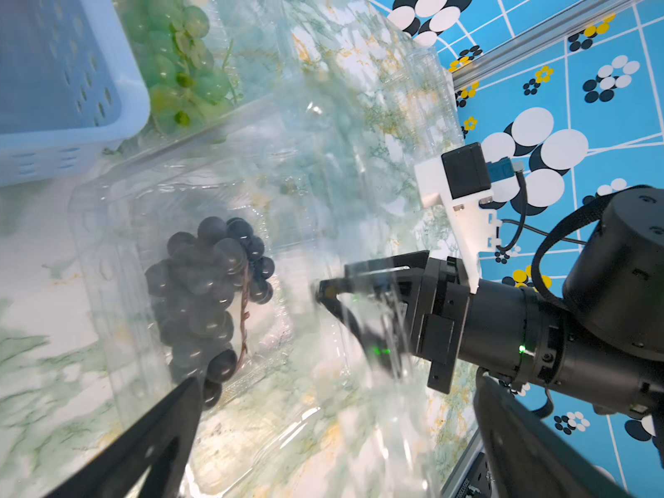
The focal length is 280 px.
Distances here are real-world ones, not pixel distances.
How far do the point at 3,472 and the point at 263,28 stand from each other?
13.91 inches

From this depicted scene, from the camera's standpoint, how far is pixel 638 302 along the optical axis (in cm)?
13.0

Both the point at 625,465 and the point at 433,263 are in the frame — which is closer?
the point at 433,263

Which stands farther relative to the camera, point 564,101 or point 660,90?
point 564,101

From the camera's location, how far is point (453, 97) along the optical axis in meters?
0.652

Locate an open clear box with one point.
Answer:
(107,242)

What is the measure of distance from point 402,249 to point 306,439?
26.3cm

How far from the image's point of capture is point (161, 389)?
192mm

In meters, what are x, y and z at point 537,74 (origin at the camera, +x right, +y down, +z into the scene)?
(0.464, -0.371, 0.609)

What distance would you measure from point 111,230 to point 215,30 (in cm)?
18.5

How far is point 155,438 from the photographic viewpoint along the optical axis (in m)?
0.076

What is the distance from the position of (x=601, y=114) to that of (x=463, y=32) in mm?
319

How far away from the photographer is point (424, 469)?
0.404 metres

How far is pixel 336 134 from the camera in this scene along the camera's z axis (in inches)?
13.50

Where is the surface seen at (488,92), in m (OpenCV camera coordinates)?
(0.391, -0.367, 0.678)

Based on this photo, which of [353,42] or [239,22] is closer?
[239,22]

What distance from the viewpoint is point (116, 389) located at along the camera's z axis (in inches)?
6.90

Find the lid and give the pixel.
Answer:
[331,194]

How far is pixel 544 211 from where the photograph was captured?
62.4 centimetres
